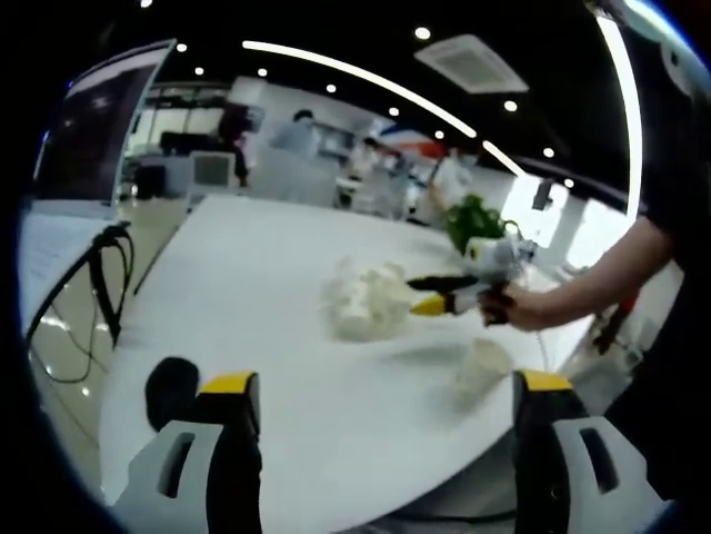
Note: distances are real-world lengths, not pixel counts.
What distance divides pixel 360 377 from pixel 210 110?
5.53 m

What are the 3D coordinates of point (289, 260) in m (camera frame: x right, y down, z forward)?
(-0.215, -0.029, 0.536)

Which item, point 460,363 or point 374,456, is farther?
point 460,363

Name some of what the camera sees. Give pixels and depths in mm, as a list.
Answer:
- white desk (246, 289): 381 mm
- lone paper cup (480, 367): 266 mm

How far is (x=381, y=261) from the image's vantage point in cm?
72.7

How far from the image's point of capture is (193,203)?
1464mm

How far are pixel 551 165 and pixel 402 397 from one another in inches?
229.15

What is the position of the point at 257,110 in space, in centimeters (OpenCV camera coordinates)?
(-153.1, -203.0, 214.6)

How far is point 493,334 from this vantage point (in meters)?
0.52

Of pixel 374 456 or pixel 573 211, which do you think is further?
pixel 573 211

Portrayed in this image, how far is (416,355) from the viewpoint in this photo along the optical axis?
376 millimetres

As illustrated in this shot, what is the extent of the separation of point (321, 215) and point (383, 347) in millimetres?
810

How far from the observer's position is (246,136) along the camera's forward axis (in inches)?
88.23

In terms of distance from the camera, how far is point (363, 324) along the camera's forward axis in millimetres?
352

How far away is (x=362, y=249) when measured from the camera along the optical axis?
774mm

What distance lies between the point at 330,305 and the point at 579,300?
427 mm

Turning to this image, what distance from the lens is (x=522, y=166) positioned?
4827 millimetres

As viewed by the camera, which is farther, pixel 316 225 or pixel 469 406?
pixel 316 225
